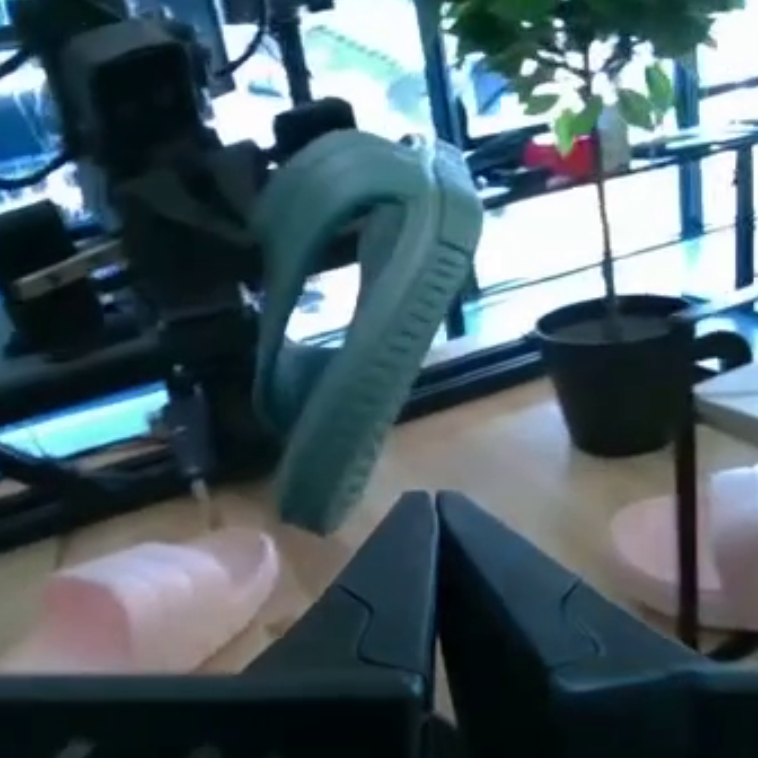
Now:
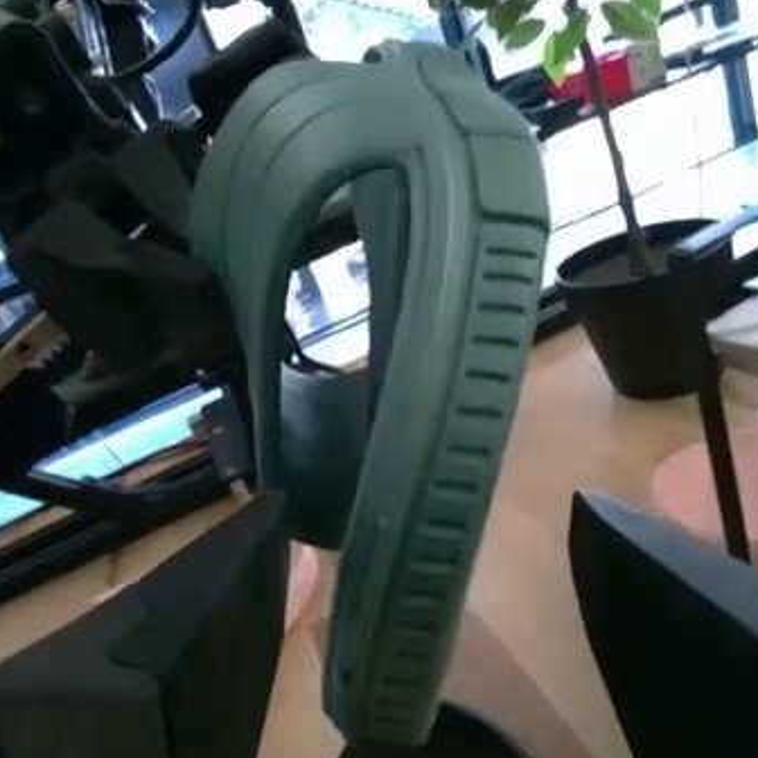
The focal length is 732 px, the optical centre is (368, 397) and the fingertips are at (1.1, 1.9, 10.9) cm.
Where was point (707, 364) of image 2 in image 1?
[688, 421]
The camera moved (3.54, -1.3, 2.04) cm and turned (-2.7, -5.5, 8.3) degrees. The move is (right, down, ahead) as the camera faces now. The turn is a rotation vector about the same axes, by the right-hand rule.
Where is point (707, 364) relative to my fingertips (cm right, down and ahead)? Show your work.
Match in image 1: (688, 421)
Lens distortion: small
Without the rotation = (688, 421) rotated by (2.7, 5.5, -8.3) degrees = (773, 333)
Disparity in x = 773 − 707 = 66 px
Pixels from centre = 773 − 368 = 405 px
Depth = (focal length × move right − pixels from centre × move ahead) ÷ disparity = (732 × 3.54 − 405 × 2.04) ÷ 66 = (2591.28 − 826.2) ÷ 66 = 1765.08 ÷ 66 = 26.7 cm
Right of the camera = (x − centre x) × depth ÷ focal length = (707 − 368) × 26.7 ÷ 732 = 12.4 cm
Down from the camera = (y − centre y) × depth ÷ focal length = (364 − 397) × 26.7 ÷ 732 = -1.2 cm
Offset = (right, down, depth) − fingertips = (12.4, -1.2, 26.7) − (1.1, 1.9, 10.9) = (11.3, -3.1, 15.8) cm
Between the fingers? no
